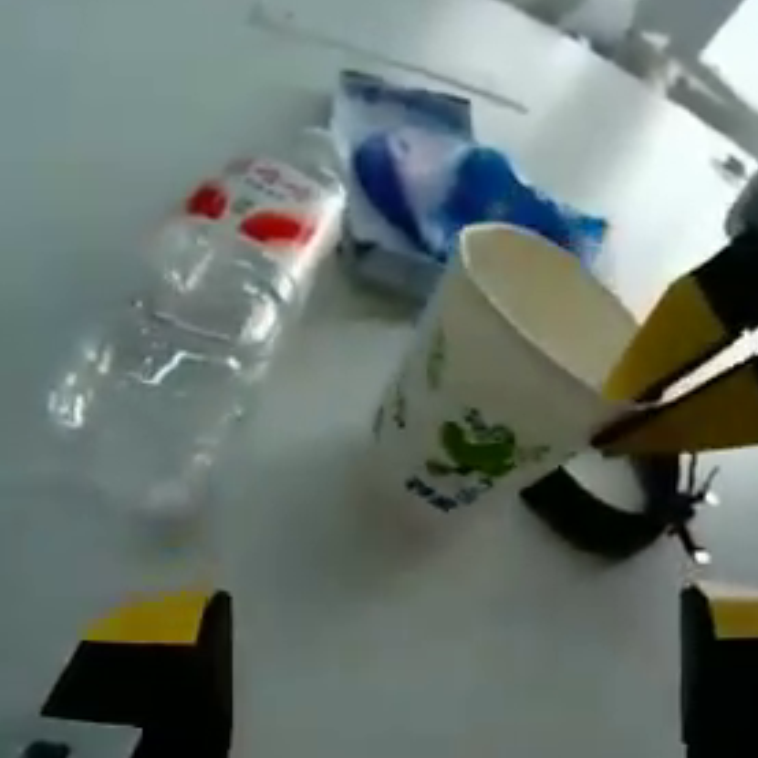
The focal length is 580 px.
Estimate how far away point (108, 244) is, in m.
0.198
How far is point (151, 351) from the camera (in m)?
0.134
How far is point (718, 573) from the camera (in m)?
0.262
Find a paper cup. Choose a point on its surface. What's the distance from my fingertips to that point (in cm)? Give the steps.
Where the fingertips would meet: pixel (429, 576), depth ≈ 12.4 cm
Paper cup: pixel (496, 400), depth ≈ 14.3 cm
Ahead = object depth − fingertip depth = 14.3 − 12.4 = 1.9 cm
Right of the fingertips ≈ 1.6 cm
Down from the fingertips ≈ -3.8 cm
Total distance = √(ahead² + right² + down²) = √(1.9² + 1.6² + (-3.8)²) = 4.5 cm
